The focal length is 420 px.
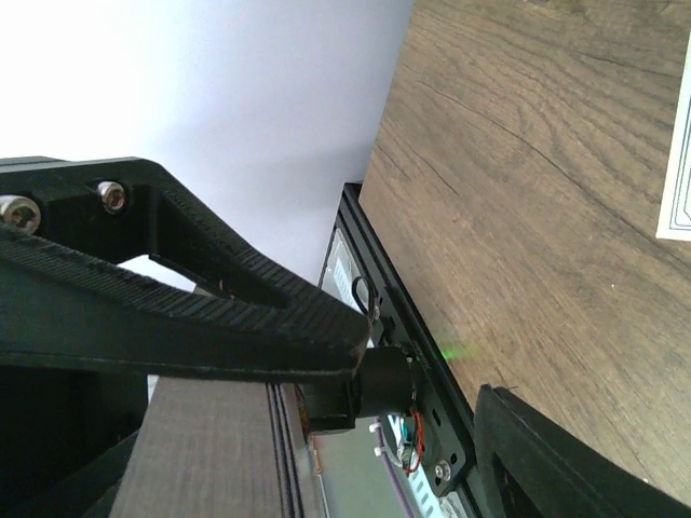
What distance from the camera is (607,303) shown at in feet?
0.722

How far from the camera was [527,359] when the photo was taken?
273 millimetres

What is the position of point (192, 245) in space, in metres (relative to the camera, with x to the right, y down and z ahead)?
(-0.034, -0.003, 0.096)

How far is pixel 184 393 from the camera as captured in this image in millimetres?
63

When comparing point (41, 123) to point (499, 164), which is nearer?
point (499, 164)

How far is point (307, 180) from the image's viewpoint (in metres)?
0.589

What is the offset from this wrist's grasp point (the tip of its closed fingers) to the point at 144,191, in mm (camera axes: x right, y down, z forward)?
(-48, -50, 2)

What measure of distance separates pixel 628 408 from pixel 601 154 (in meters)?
0.132

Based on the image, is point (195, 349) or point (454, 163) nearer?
point (195, 349)

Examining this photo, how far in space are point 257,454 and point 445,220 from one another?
1.092 feet

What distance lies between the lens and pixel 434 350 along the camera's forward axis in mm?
374

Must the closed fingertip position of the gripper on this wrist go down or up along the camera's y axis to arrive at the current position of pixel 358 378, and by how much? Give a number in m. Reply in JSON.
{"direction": "down", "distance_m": 0.069}

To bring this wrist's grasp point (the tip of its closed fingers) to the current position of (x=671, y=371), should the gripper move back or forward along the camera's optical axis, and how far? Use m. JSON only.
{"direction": "forward", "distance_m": 0.095}

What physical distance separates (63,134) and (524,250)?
0.491 m

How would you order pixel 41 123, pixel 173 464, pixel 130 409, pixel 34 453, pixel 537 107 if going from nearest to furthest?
pixel 173 464 < pixel 34 453 < pixel 130 409 < pixel 537 107 < pixel 41 123

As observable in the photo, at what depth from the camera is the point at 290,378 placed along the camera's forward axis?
0.067 metres

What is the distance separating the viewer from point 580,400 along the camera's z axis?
235 mm

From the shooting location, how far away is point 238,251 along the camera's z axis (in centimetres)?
9.1

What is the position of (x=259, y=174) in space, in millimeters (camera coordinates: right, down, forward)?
(-112, -113, 563)

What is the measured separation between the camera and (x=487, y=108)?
0.315 m

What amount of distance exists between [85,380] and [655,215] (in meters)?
0.239

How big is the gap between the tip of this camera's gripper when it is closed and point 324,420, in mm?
268

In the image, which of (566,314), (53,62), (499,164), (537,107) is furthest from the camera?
(53,62)

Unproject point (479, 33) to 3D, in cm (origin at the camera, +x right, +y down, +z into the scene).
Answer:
(10.6, -17.5, 32.5)

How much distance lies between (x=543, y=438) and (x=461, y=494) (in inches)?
12.40

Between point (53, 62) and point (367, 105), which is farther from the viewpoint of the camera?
point (367, 105)
